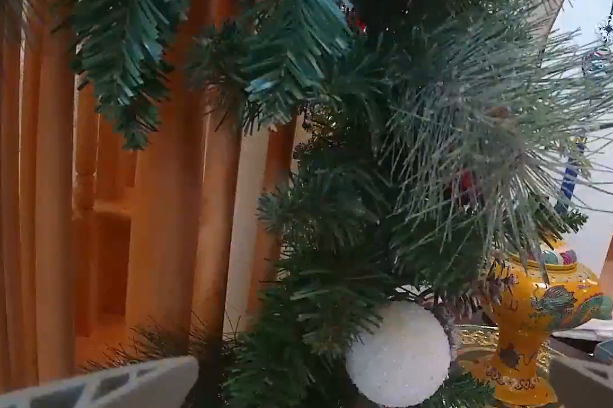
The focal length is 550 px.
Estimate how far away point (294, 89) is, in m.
0.228
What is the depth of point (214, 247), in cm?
35.7
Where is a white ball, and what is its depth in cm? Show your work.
Location: (396, 364)
Edges: (367, 397), (435, 317)
Apparent size = sqrt((435 - 367)^2 + (397 - 317)^2) = 105 px
True size: about 6.7 cm
Distance from the camera = focal length * true size / apparent size = 550 * 6.7 / 105 = 35.1 cm
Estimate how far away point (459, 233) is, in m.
0.279
